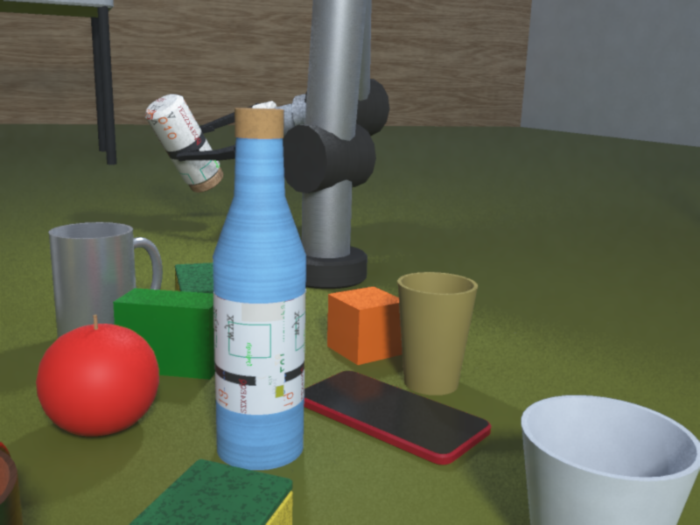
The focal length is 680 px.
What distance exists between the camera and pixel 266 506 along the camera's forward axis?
1.182 ft

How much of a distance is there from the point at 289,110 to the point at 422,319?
1.698 feet

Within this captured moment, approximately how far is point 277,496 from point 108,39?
5.953 feet

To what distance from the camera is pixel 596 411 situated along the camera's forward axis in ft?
1.291

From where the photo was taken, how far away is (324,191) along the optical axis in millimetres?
838

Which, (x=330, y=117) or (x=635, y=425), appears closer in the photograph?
(x=635, y=425)

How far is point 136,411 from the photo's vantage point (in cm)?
47.3

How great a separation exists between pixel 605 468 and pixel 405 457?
134 millimetres

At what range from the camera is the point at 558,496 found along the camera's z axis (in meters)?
0.334

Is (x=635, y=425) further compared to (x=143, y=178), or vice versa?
(x=143, y=178)

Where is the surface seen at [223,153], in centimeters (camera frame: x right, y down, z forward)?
(-18.1, -15.6, 97.7)

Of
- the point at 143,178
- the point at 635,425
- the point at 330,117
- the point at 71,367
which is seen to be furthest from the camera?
the point at 143,178

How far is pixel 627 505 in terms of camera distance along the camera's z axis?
31.8 centimetres

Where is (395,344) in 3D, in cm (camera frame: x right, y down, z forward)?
(4.2, 7.7, 64.3)

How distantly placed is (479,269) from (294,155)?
314 mm

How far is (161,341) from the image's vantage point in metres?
0.581

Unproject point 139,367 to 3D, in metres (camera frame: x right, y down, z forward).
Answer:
(-0.145, 0.072, 0.471)

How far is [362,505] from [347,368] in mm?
205

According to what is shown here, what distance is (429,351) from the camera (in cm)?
55.4

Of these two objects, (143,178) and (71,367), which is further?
(143,178)

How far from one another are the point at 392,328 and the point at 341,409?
0.446 feet

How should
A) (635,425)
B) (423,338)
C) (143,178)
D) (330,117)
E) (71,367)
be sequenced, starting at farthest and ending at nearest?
(143,178) → (330,117) → (423,338) → (71,367) → (635,425)

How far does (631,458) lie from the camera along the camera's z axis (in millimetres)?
386
